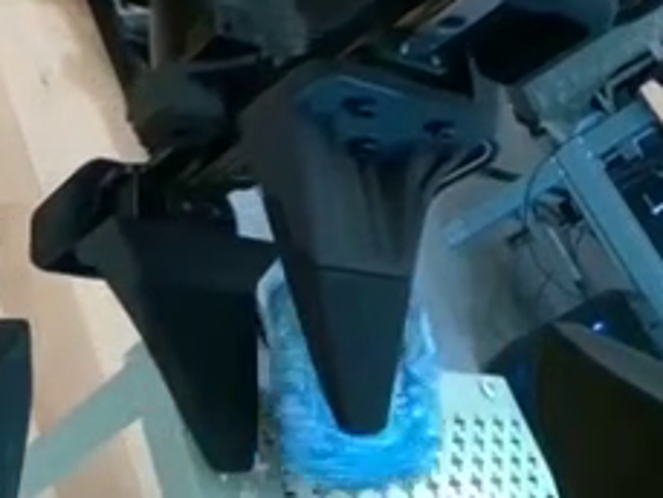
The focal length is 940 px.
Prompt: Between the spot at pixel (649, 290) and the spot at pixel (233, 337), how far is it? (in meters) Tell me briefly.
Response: approx 2.637 m

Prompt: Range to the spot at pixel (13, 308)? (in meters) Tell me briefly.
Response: 0.409 m or so.

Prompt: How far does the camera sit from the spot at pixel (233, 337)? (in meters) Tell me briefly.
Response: Looks like 0.265 m.

